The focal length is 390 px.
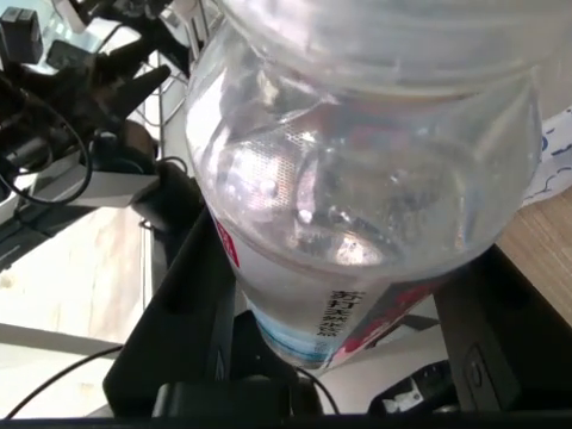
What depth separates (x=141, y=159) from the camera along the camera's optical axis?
392 mm

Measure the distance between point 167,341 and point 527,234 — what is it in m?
0.33

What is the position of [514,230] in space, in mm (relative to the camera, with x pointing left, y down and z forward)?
(-195, 14, 325)

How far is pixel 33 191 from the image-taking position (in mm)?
352

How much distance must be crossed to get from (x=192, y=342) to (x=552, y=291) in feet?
1.01

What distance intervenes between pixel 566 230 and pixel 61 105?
43.2 cm

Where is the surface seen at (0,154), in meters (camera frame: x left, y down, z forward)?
(0.237, -0.050, 0.324)

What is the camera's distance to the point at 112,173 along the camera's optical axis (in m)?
0.38

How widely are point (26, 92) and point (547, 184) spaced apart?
1.389 feet

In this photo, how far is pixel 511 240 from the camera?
0.32m

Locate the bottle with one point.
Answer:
(366,204)

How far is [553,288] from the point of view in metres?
0.29

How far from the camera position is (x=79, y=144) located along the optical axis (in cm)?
35.0

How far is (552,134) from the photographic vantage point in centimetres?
25.8

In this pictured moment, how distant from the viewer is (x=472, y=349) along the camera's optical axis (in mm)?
85
